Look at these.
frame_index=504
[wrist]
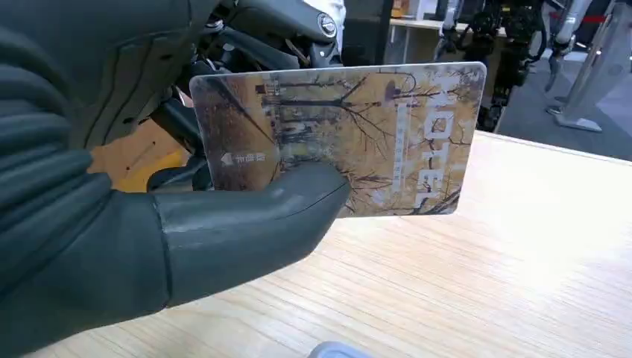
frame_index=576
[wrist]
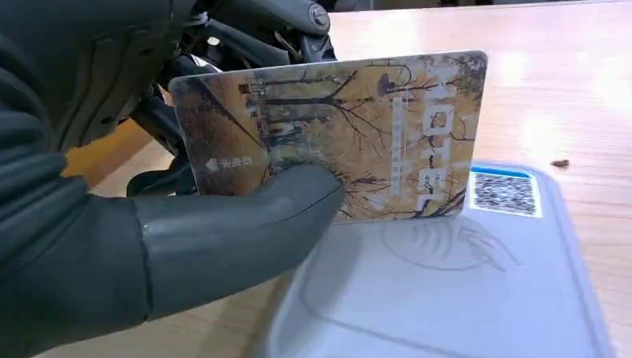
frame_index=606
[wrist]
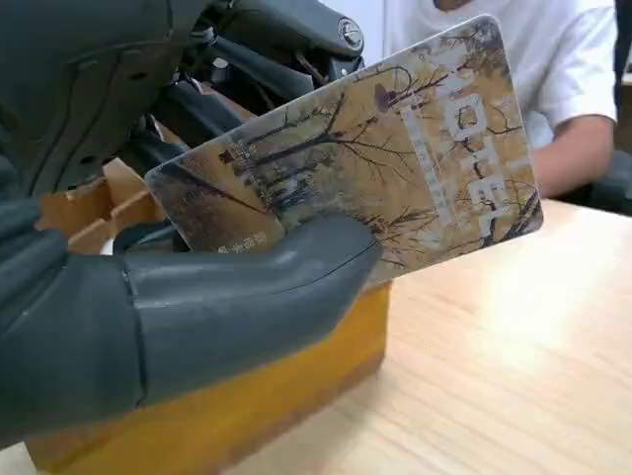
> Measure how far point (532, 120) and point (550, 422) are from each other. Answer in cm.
61.8 centimeters
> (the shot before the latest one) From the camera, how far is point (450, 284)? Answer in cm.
10.6 centimeters
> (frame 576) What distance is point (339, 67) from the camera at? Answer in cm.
11.1 centimeters
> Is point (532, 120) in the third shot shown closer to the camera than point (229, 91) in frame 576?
no
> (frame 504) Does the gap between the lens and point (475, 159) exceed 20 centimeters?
yes
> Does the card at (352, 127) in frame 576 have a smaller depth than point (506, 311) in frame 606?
yes
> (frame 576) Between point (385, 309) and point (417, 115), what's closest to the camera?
point (385, 309)
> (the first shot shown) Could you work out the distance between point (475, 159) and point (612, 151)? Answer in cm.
267.1 centimeters
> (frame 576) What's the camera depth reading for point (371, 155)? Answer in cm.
12.7 centimeters
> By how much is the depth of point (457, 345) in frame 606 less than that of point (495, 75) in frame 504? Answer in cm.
161.0 centimeters
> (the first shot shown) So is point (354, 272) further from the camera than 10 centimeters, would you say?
yes
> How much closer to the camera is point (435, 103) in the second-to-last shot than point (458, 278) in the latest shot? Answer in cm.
22.4 centimeters
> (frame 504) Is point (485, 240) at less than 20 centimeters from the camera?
no
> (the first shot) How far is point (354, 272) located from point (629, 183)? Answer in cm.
37.4 centimeters
